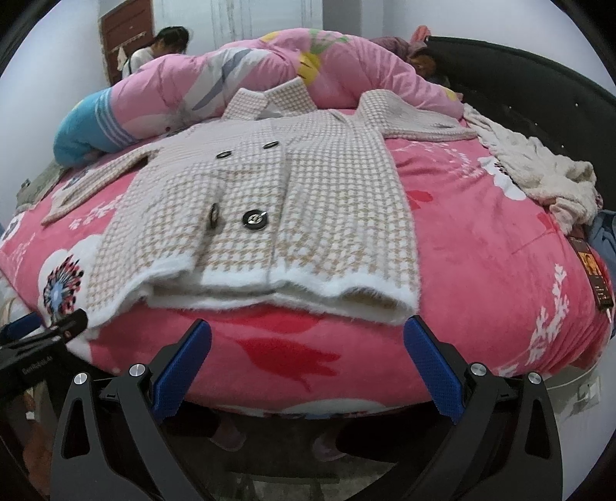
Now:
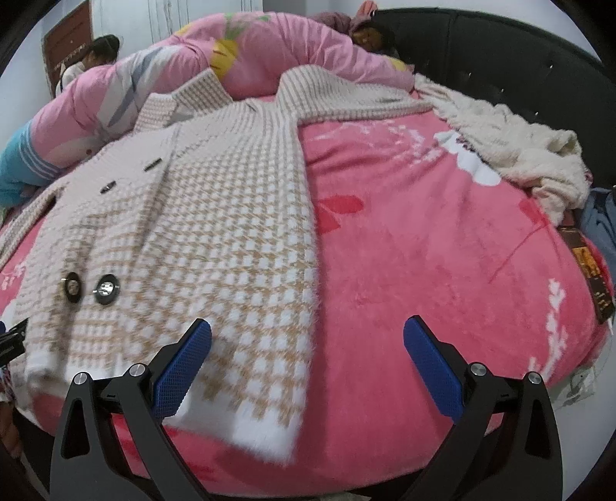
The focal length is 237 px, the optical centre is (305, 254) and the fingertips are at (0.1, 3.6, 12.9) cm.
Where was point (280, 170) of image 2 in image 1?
[380, 167]
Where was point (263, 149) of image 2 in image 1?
[361, 151]
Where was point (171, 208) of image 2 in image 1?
[296, 178]
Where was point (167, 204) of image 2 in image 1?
[292, 175]
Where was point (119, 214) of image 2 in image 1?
[251, 173]
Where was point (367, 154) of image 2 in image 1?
[432, 167]
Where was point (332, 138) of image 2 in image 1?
[406, 151]
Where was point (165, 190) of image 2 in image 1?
[288, 165]
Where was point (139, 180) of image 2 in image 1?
[263, 153]
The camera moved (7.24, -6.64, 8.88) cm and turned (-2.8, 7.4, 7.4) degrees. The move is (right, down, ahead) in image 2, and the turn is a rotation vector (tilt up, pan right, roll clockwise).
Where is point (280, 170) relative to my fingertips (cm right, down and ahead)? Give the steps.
In image 1: (380, 167)
Lens distortion: too large to triangulate
Depth by eye ≈ 22.3 cm
Right of the camera ≈ -2.5 cm
Down from the camera ≈ -8.4 cm
Offset = (right, down, depth) − fingertips = (-2.5, -8.4, 22.3) − (0.1, 3.6, 12.9) = (-2.6, -12.0, 9.4) cm
Between the fingers? no
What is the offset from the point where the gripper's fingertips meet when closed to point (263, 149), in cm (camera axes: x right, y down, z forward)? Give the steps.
In image 1: (361, 151)
Lens distortion: too large to triangulate
Depth by eye ≈ 26.0 cm
Right of the camera ≈ -5.0 cm
Down from the camera ≈ -12.6 cm
Offset = (right, down, depth) − fingertips = (-5.0, -12.6, 26.0) − (0.1, 3.6, 12.9) = (-5.1, -16.2, 13.1) cm
Between the fingers? no
